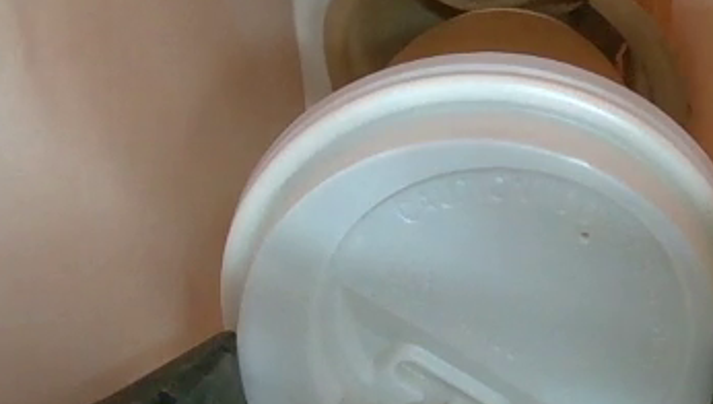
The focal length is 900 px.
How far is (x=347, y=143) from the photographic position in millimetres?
131

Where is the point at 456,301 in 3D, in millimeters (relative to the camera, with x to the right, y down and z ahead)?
(16, 15, 136)

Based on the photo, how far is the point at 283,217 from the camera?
13.4 centimetres

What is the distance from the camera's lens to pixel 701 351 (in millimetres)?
130

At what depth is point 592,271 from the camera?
0.425 feet

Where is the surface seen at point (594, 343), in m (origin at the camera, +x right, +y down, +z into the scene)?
(0.037, 0.022, 0.133)

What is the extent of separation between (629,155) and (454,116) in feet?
0.086

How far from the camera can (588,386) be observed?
5.35 inches

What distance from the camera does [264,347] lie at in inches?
5.59

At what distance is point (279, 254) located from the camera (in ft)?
0.447

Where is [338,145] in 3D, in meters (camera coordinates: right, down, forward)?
(-0.002, -0.008, 0.132)

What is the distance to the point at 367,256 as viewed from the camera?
0.135 m

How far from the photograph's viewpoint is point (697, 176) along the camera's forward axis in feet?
0.416
